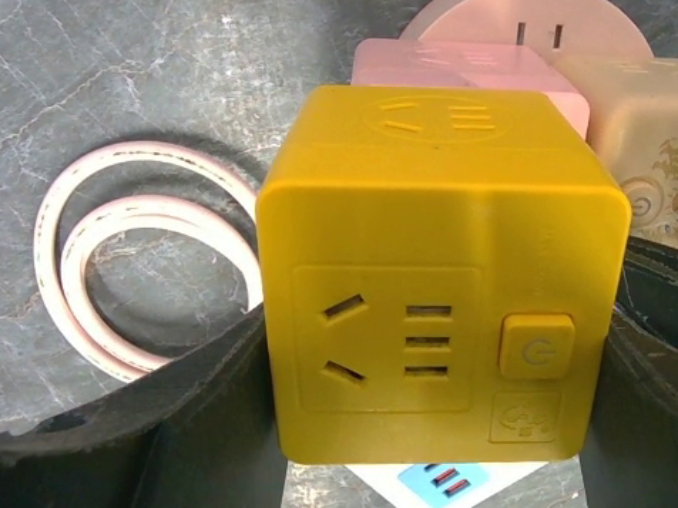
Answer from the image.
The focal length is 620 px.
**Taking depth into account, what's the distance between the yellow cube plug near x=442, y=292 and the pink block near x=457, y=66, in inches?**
3.5

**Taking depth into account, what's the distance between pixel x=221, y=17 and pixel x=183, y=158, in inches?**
2.2

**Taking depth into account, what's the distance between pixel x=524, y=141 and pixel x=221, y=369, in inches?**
2.5

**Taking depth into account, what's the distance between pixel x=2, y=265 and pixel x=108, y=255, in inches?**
1.6

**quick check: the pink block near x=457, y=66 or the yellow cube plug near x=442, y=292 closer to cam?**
yellow cube plug

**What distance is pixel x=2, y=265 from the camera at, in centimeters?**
27.1

